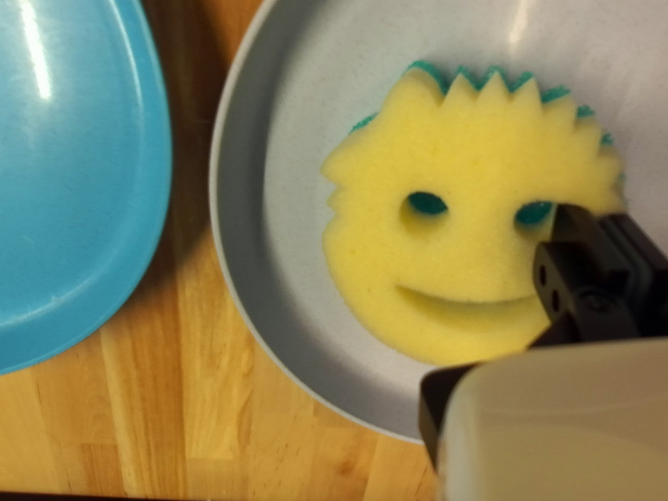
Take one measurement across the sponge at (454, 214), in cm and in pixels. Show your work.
Physical span ~ 9.4 cm
Endpoints: (375, 336), (538, 87)
Span in pixels = sqrt((538 - 375)**2 + (336 - 87)**2) = 298 px
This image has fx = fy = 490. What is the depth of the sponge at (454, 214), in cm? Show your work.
Distance from the camera = focal length * physical span / span in pixels = 490 * 9.4 / 298 = 15.5 cm
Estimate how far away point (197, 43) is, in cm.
16.7
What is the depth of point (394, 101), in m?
0.140
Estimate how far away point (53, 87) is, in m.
0.168
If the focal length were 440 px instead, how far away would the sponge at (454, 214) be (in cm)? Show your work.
Distance from the camera = focal length * physical span / span in pixels = 440 * 9.4 / 298 = 13.9 cm
